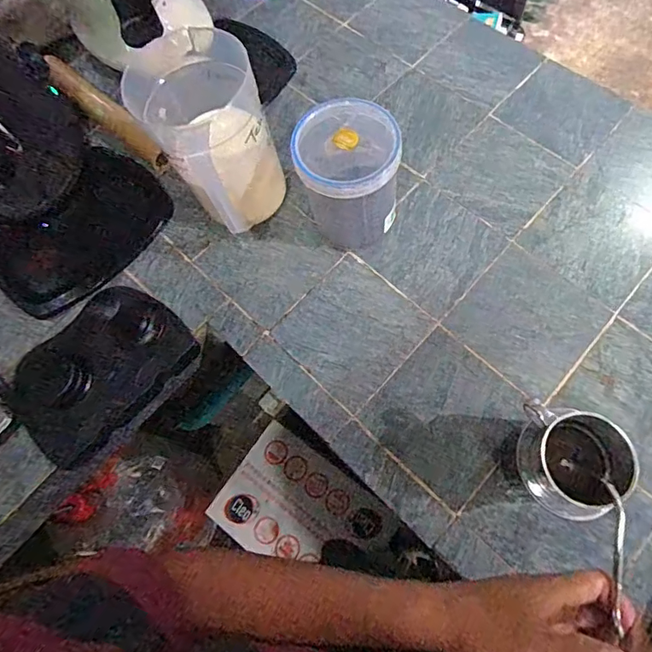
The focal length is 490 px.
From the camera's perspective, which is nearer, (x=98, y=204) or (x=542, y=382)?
(x=542, y=382)

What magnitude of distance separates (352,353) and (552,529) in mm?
279

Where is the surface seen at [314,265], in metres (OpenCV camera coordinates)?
(-0.014, -0.080, 0.643)

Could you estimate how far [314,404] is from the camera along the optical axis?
23.11 inches

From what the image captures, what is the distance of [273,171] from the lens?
603 millimetres

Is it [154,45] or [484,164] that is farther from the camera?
[484,164]

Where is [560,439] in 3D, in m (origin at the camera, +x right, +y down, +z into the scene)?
(0.217, 0.104, 0.454)

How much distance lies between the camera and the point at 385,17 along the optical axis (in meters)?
0.79

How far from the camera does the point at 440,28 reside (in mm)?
759

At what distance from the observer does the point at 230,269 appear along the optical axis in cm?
65.8

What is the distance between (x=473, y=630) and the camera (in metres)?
0.34

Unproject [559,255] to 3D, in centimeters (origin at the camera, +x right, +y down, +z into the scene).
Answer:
(29.7, -9.0, 60.2)

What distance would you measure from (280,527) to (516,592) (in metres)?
0.97

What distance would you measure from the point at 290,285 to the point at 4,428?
38.1 centimetres

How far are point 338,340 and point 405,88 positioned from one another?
41.8 cm

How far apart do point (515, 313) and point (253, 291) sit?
331mm

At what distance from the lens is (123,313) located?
622 millimetres

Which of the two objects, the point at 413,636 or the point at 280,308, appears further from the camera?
the point at 280,308

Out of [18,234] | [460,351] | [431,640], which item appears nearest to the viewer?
[431,640]

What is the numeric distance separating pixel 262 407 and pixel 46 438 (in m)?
0.94

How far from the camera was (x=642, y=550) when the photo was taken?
0.49 m

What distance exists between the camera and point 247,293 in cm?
64.3

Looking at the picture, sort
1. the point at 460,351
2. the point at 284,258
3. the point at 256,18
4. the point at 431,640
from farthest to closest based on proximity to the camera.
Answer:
the point at 256,18, the point at 284,258, the point at 460,351, the point at 431,640
